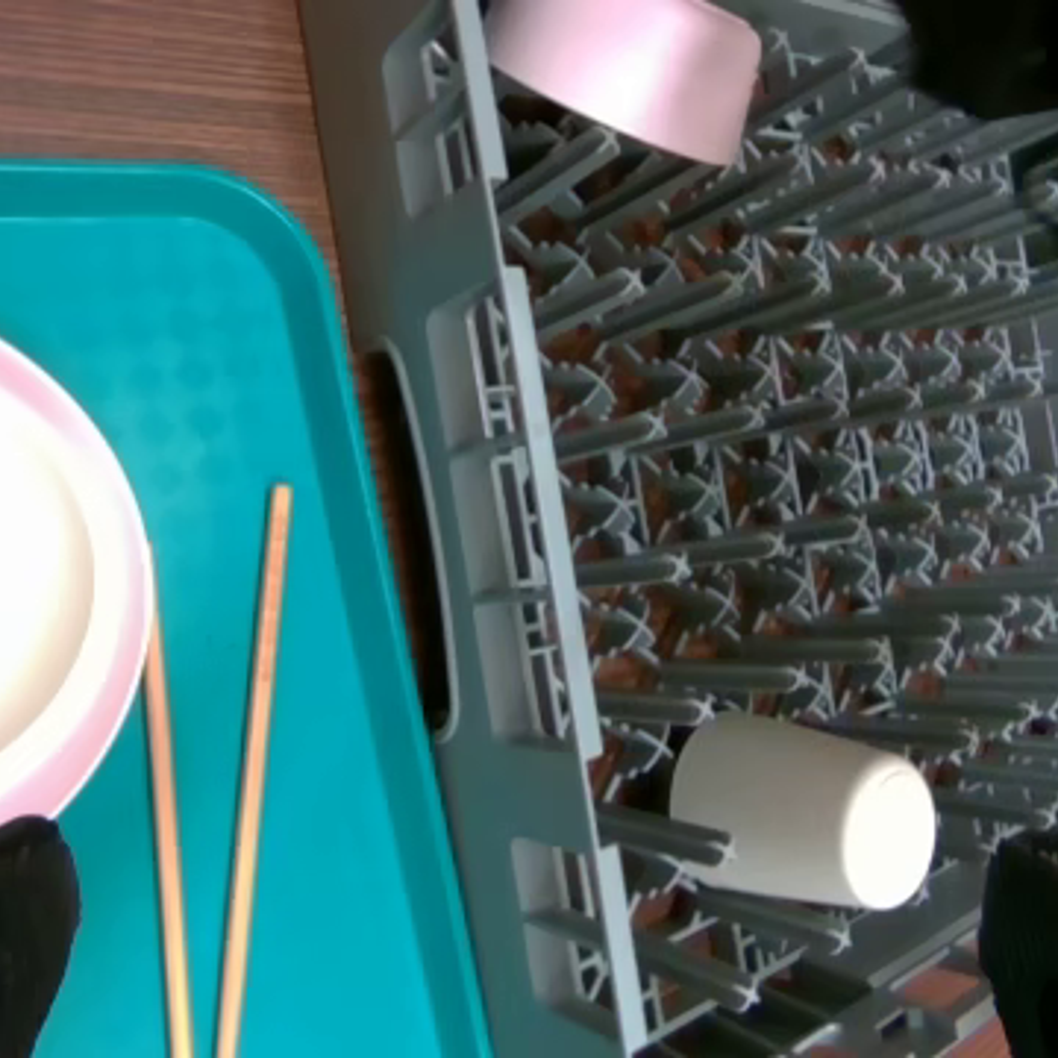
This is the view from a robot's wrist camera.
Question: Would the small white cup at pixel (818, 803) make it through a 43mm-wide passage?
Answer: No.

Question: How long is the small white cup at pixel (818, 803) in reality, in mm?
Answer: 103mm.

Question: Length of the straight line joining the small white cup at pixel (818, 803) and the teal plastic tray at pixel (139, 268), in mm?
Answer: 315mm.

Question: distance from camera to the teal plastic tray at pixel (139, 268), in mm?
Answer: 340mm.

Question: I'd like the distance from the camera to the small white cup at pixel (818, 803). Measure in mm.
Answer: 355mm.

